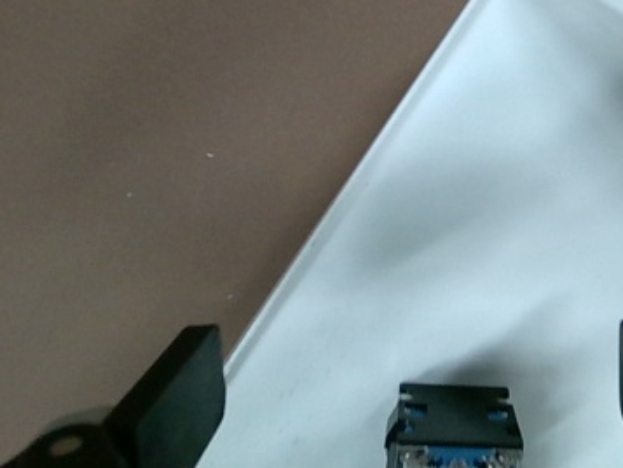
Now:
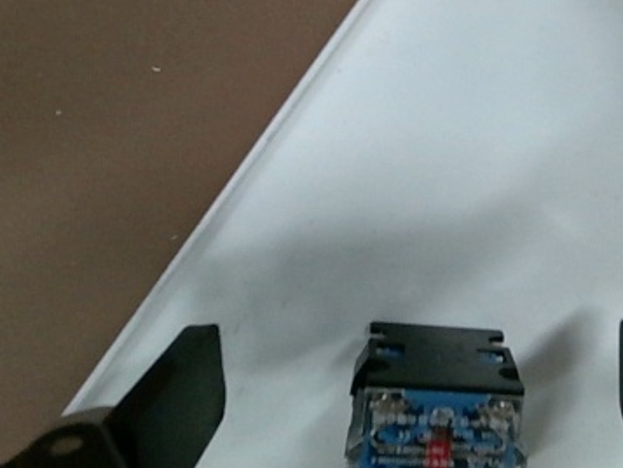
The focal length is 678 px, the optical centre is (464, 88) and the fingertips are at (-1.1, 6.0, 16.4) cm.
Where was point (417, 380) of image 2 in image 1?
[437, 437]
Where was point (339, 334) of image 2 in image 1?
[374, 395]
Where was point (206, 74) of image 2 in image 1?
[253, 158]
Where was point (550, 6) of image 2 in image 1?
[539, 127]
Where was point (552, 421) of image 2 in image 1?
[548, 464]
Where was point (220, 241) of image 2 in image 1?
[278, 322]
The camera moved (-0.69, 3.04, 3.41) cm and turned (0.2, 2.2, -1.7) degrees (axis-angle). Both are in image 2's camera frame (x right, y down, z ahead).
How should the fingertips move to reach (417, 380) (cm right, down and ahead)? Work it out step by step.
Same point in image 1: (437, 437)
Lens distortion: small
With the camera's turn undone = (437, 437) rotated by (-0.2, -2.2, 1.7) degrees = (400, 440)
Disparity in y = 440 - 380 = 60 px
Pixels from centre = 440 - 88 = 352 px
Depth = (focal length * move down - pixels from centre * move ahead) / disparity = (678 * 3.04 - 352 * 3.41) / 60 = (2061.12 - 1200.32) / 60 = 860.8 / 60 = 14.3 cm
Right of the camera = (x - centre x) * depth / focal length = (417 - 464) * 14.3 / 678 = -1.0 cm
Down from the camera = (y - centre y) * depth / focal length = (380 - 88) * 14.3 / 678 = 6.2 cm
Offset = (right, down, depth) - fingertips = (-1.0, 6.2, 14.3) - (-1.1, 6.0, 16.4) = (0.1, 0.2, -2.1) cm
Between the fingers? yes
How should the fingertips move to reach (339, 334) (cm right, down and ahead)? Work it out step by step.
Same point in image 1: (374, 395)
Lens distortion: small
With the camera's turn undone = (374, 395) rotated by (-0.2, -2.2, 1.7) degrees = (338, 397)
Disparity in y = 397 - 334 = 63 px
Pixels from centre = 397 - 88 = 309 px
Depth = (focal length * move down - pixels from centre * move ahead) / disparity = (678 * 3.04 - 309 * 3.41) / 63 = (2061.12 - 1053.69) / 63 = 1007.43 / 63 = 16.0 cm
Right of the camera = (x - centre x) * depth / focal length = (339 - 464) * 16.0 / 678 = -2.9 cm
Down from the camera = (y - centre y) * depth / focal length = (334 - 88) * 16.0 / 678 = 5.8 cm
Offset = (right, down, depth) - fingertips = (-2.9, 5.8, 16.0) - (-1.1, 6.0, 16.4) = (-1.8, -0.2, -0.4) cm
Between the fingers? yes
